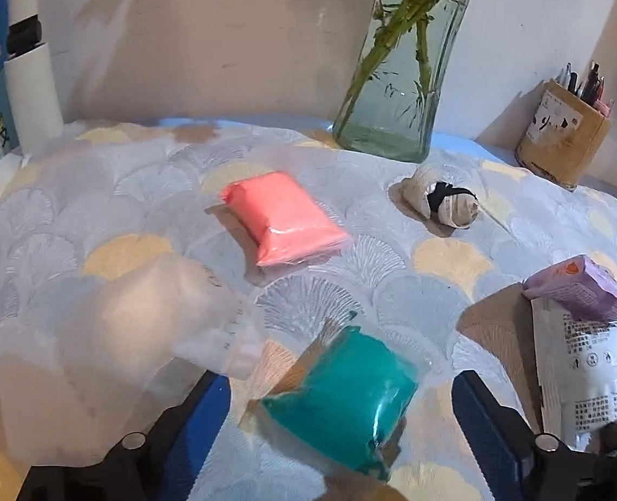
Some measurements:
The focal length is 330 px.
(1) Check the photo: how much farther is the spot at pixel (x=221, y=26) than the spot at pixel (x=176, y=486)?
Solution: 18.7 centimeters
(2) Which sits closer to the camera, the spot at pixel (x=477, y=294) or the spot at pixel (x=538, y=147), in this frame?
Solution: the spot at pixel (x=477, y=294)
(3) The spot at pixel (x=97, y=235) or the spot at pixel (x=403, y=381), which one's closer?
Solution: the spot at pixel (x=403, y=381)
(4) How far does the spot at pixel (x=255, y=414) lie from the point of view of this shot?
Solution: 11.9 centimeters
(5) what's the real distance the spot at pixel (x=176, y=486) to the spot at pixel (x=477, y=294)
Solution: 18.0 centimeters
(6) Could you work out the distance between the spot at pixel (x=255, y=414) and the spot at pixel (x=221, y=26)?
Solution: 30.7 centimeters
